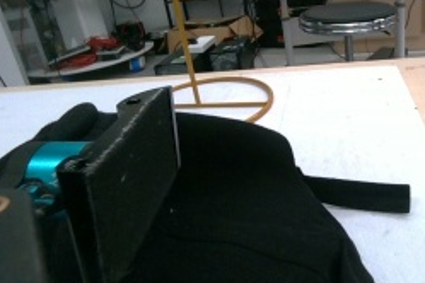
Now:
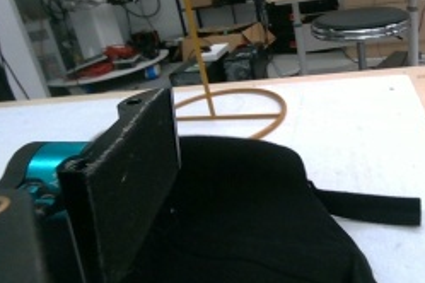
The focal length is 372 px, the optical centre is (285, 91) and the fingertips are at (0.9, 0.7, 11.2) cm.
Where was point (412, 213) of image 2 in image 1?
[400, 200]
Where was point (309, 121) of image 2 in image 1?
[297, 110]
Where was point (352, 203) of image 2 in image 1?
[340, 190]
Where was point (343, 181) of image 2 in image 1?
[331, 168]
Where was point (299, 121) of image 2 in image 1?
[286, 110]
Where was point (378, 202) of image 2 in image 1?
[366, 188]
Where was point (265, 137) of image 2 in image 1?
[252, 122]
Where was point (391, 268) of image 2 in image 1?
[380, 255]
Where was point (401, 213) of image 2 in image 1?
[390, 200]
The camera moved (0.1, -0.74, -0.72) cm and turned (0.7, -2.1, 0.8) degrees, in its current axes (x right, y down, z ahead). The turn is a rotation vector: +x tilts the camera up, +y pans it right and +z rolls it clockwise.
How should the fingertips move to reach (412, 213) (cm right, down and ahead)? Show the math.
In image 1: (400, 200)
Lens distortion: small
Corrected for the turn = (400, 200) rotated by (-0.7, 2.1, -0.8) degrees = (417, 205)
Disparity in y = 205 - 213 = -8 px, too small to triangulate
Depth by eye ~ 22.2 cm
Right of the camera = (x - centre x) * depth / focal length = (412 - 285) * 22.2 / 372 = 7.6 cm
Down from the camera = (y - centre y) * depth / focal length = (213 - 91) * 22.2 / 372 = 7.3 cm
Offset = (right, down, depth) - fingertips = (7.6, 7.3, 22.2) - (0.9, 0.7, 11.2) = (6.7, 6.6, 11.0) cm
Between the fingers? no
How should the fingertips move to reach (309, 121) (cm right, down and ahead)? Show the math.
In image 1: (297, 110)
Lens distortion: small
Corrected for the turn = (297, 110) rotated by (-0.7, 2.1, -0.8) degrees = (311, 114)
Disparity in y = 114 - 121 = -7 px, too small to triangulate
Depth by eye ~ 37.4 cm
Right of the camera = (x - centre x) * depth / focal length = (309 - 285) * 37.4 / 372 = 2.4 cm
Down from the camera = (y - centre y) * depth / focal length = (121 - 91) * 37.4 / 372 = 3.0 cm
Offset = (right, down, depth) - fingertips = (2.4, 3.0, 37.4) - (0.9, 0.7, 11.2) = (1.5, 2.3, 26.2) cm
Between the fingers? no
